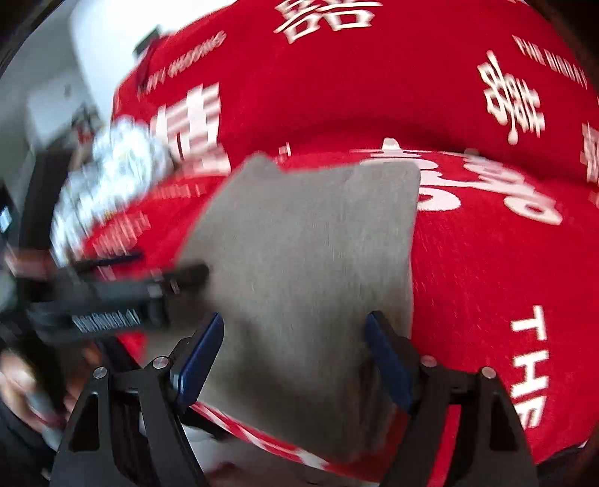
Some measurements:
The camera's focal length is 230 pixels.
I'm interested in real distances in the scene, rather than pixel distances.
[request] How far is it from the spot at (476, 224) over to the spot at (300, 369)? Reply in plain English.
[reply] distance from the spot at (476, 224) to the spot at (300, 369) is roughly 22.8 centimetres
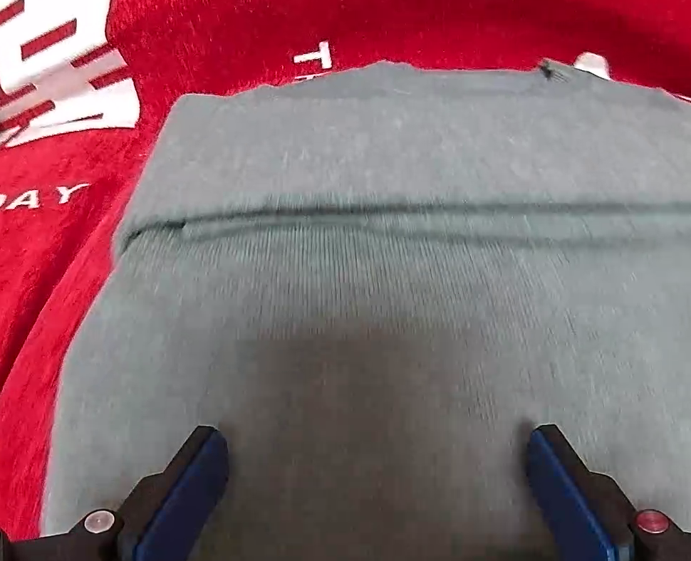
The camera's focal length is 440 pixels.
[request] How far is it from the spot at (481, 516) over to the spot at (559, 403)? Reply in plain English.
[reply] distance from the spot at (481, 516) to the spot at (559, 403) is roughly 4.2 centimetres
